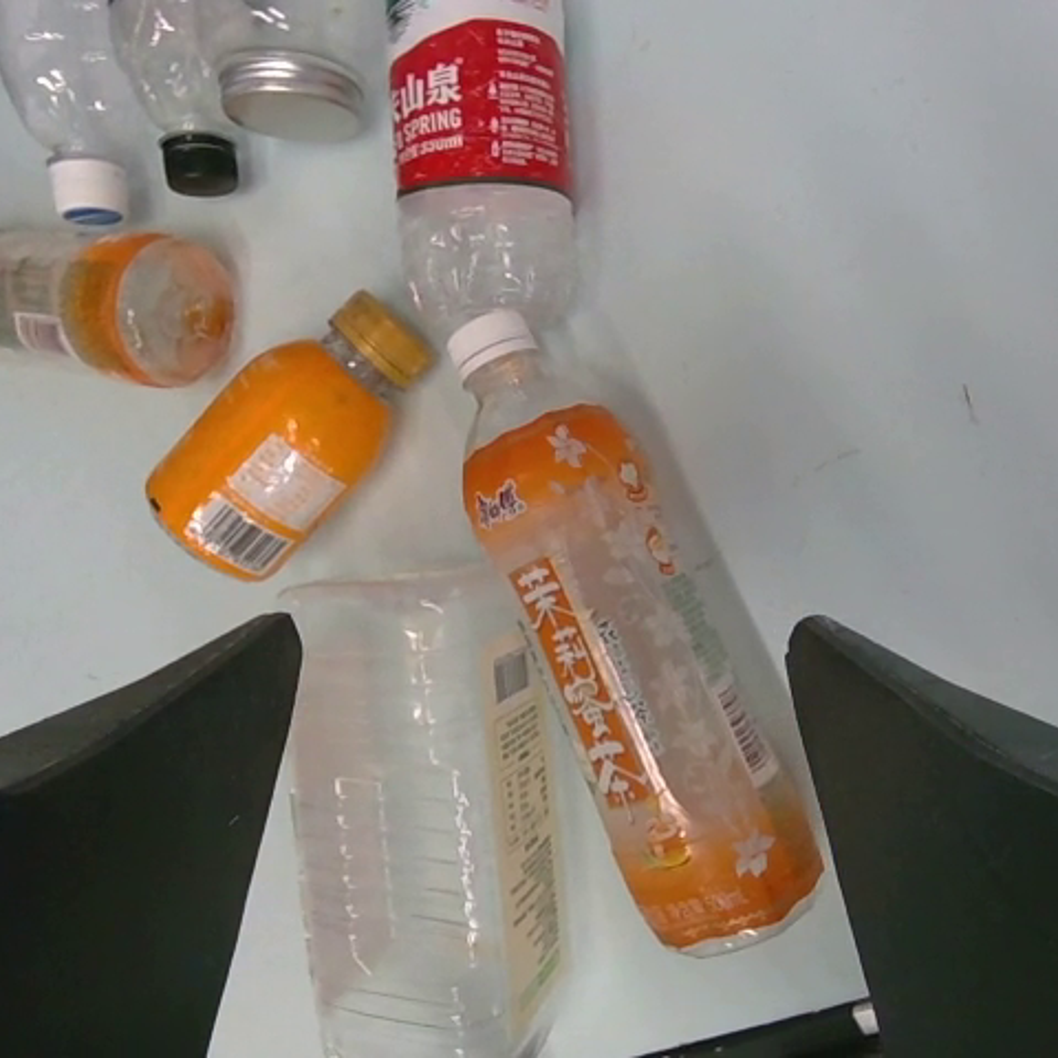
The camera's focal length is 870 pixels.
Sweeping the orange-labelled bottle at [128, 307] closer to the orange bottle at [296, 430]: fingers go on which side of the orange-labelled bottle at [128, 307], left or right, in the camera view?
Left
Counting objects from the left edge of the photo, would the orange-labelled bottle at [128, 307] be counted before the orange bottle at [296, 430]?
Yes
